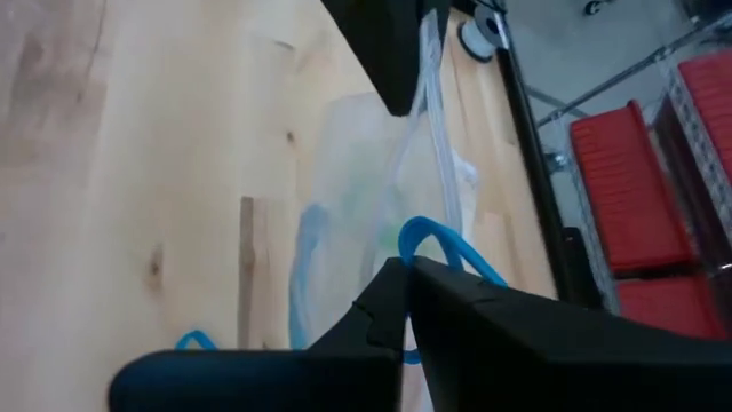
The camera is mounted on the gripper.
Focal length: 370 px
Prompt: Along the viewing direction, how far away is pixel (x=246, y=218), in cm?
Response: approx. 27 cm

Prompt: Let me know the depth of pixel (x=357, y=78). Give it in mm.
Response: approx. 374 mm

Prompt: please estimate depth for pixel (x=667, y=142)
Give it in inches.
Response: approx. 45 in

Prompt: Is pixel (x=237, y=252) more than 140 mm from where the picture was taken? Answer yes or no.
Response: yes

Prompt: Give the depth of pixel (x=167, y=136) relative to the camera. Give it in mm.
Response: approx. 255 mm

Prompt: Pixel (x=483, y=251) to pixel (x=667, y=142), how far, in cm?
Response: approx. 113 cm

